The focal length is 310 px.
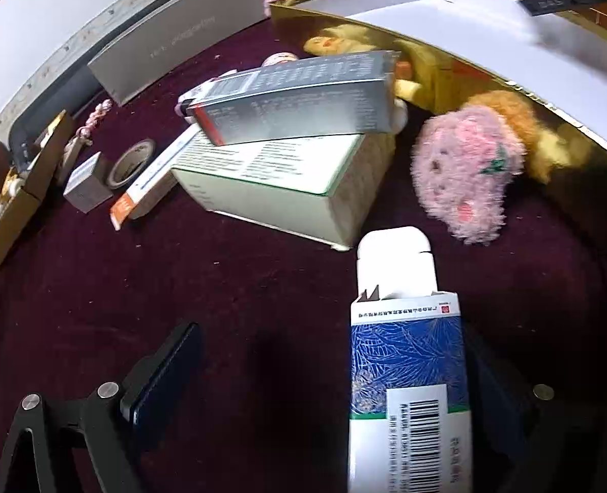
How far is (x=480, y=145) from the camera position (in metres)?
0.10

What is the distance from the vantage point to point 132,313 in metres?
0.17

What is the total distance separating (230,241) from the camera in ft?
0.57

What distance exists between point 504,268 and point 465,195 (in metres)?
0.04

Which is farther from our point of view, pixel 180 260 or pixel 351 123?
pixel 180 260

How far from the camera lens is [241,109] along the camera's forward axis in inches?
5.03

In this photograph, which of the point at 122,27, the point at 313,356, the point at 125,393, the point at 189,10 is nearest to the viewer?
the point at 125,393

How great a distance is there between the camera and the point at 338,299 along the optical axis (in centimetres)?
13.5

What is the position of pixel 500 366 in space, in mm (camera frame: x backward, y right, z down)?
(-73, 56, 35)

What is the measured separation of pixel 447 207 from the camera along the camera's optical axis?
0.388ft

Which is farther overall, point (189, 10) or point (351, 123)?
point (189, 10)

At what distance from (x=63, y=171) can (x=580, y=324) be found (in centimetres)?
54.0

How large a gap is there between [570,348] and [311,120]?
14.3 centimetres

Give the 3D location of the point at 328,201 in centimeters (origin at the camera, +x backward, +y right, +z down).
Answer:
(-11.7, 0.9, -1.7)

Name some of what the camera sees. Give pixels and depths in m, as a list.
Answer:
- maroon worktop [176,298]: 0.165 m

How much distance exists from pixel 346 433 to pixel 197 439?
0.07 m

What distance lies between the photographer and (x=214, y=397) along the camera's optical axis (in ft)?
0.42

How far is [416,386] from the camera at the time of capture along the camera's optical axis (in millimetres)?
81
